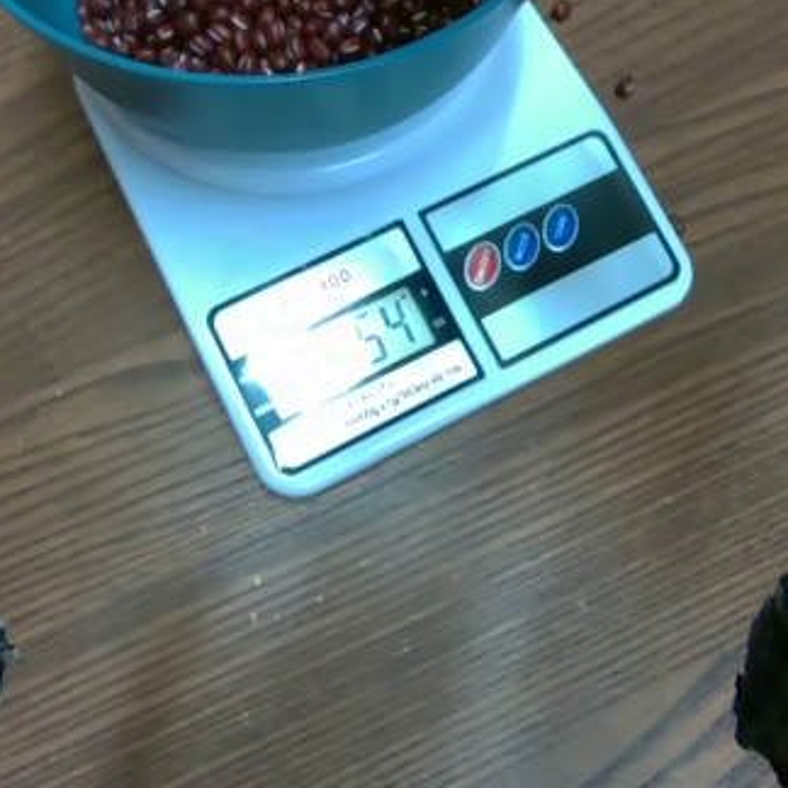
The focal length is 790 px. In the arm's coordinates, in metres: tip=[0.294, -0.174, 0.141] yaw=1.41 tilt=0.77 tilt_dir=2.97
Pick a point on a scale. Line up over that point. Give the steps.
Scale: at (402, 266)
Where the gripper would land: (373, 619)
Error right in the image ~ 0.006 m
Error up in the image ~ 0.104 m
Image right, in the arm's axes = (cos(yaw), sin(yaw)) = (cos(1.41), sin(1.41)) = (0.160, 0.987)
Image up, in the arm's axes = (-sin(yaw), cos(yaw)) = (-0.987, 0.160)
Move = error right * image right + error up * image up = 0.006 * (0.160, 0.987) + 0.104 * (-0.987, 0.160) = (-0.102, 0.023) m
Goal = tip + move = (0.294, -0.174) + (-0.102, 0.023) = (0.192, -0.151) m
Distance to move = sqrt((-0.102)**2 + 0.023**2) = 0.105 m
Lined up to begin with (within 0.02 m)? 0.105 >= 0.02, so no
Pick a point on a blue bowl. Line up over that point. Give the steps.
Blue bowl: at (300, 110)
Where the gripper would land: (373, 619)
Error right in the image ~ -0.020 m
Error up in the image ~ 0.115 m
Image right, in the arm's axes = (cos(yaw), sin(yaw)) = (cos(1.41), sin(1.41)) = (0.160, 0.987)
Image up, in the arm's axes = (-sin(yaw), cos(yaw)) = (-0.987, 0.160)
Move = error right * image right + error up * image up = -0.020 * (0.160, 0.987) + 0.115 * (-0.987, 0.160) = (-0.117, -0.001) m
Goal = tip + move = (0.294, -0.174) + (-0.117, -0.001) = (0.177, -0.175) m
Distance to move = sqrt((-0.117)**2 + (-0.001)**2) = 0.117 m
Lined up to begin with (within 0.02 m)? 0.117 >= 0.02, so no
